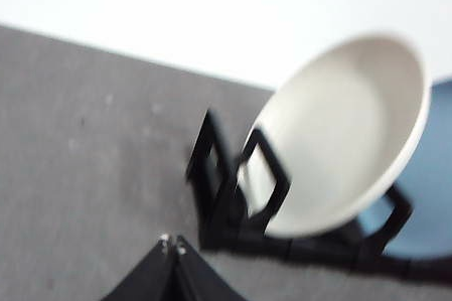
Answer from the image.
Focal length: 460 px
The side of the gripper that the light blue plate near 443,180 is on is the right.
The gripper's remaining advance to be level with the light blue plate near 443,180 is 29.1 centimetres.
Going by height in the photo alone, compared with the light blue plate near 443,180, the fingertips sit lower.
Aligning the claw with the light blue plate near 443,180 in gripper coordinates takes 26.0 centimetres to the right and 10.3 centimetres down.
